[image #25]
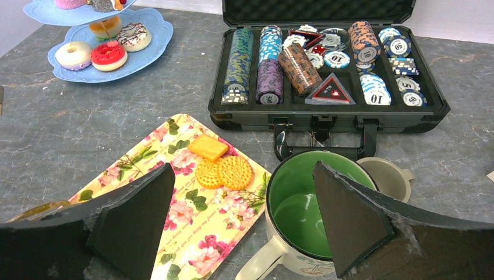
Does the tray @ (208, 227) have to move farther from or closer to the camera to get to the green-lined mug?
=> closer
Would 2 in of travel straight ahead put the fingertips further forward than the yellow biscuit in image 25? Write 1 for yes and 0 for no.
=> 0
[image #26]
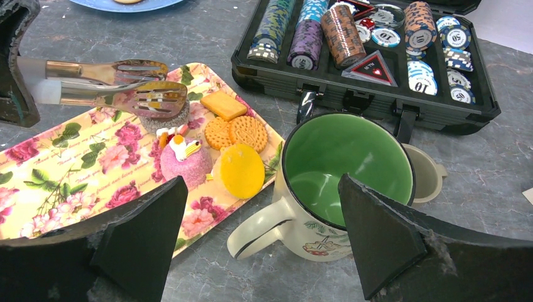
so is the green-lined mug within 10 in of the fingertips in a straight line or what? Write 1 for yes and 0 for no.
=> 1
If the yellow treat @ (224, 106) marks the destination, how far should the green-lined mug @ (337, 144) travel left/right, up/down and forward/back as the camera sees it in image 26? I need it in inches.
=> left 4.7 in; up 1.9 in; forward 3.2 in
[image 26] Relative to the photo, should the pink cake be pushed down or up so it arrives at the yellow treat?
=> up
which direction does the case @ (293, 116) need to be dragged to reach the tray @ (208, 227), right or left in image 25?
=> left
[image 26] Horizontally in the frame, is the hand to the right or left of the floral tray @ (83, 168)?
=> right
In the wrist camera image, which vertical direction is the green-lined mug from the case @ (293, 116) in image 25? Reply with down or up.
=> down
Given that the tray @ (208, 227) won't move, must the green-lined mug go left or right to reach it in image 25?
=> left
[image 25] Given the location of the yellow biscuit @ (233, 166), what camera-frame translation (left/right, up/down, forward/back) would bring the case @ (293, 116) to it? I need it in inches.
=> left 3.3 in; down 2.7 in; back 0.4 in
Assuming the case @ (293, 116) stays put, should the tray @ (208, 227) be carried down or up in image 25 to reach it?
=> up
